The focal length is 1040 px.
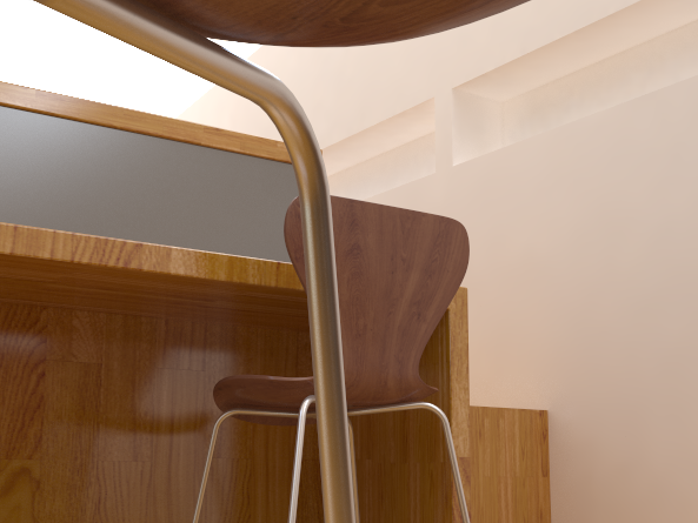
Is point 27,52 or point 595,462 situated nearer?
point 595,462

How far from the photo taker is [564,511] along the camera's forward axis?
277 centimetres

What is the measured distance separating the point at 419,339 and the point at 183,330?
63 cm

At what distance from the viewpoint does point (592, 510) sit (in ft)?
8.82

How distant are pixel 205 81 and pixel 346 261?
365 cm

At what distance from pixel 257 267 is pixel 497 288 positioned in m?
1.40

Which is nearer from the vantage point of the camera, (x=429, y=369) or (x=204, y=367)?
(x=429, y=369)

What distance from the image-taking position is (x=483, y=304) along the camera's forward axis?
123 inches

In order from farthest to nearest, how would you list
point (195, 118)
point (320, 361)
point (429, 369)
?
1. point (195, 118)
2. point (429, 369)
3. point (320, 361)

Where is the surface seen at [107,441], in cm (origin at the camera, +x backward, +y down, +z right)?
(-209, 36, -49)

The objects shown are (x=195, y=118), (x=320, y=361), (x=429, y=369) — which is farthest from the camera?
(x=195, y=118)

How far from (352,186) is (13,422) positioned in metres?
2.38

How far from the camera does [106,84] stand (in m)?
6.35

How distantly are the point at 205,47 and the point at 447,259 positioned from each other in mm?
1554

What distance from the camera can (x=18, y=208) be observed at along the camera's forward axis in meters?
2.11

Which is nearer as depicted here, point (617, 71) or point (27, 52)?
point (617, 71)

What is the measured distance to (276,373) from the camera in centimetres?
234

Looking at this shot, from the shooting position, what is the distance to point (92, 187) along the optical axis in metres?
2.21

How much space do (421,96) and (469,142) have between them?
25 centimetres

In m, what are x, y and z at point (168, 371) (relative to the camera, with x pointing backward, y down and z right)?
(-2.19, 0.23, -0.38)

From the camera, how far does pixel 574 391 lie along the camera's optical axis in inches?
110

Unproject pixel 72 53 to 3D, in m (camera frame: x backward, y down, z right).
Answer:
(-6.95, -1.38, -1.84)

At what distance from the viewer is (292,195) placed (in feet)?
8.22
